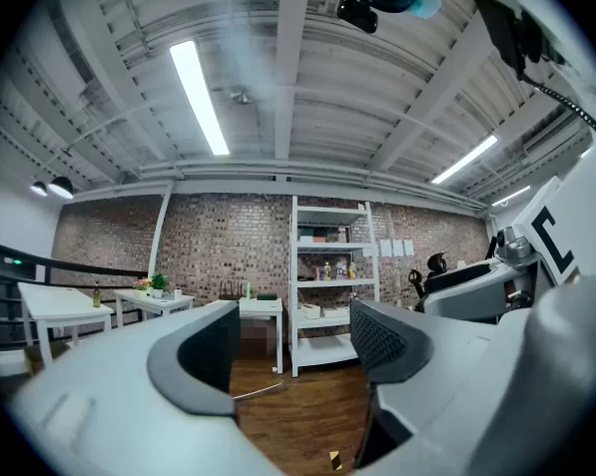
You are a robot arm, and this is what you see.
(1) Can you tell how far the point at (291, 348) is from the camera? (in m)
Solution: Somewhere near 1.749 m.
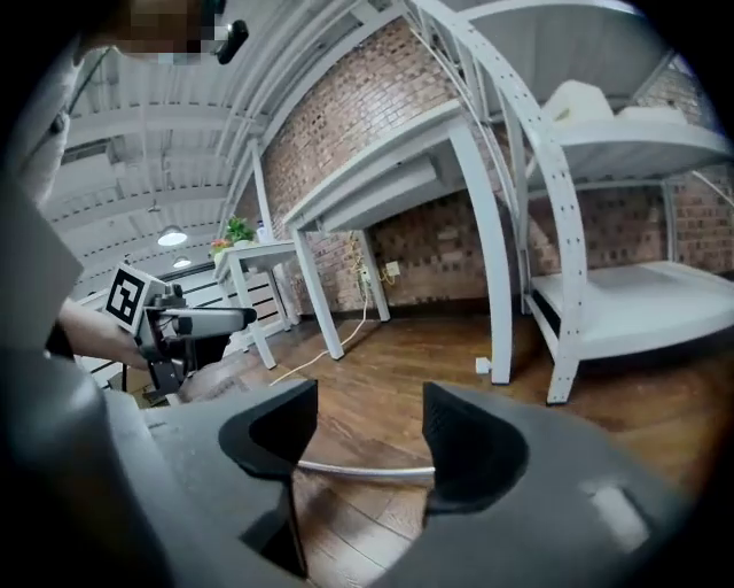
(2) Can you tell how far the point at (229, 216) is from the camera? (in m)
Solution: Somewhere near 3.062 m.
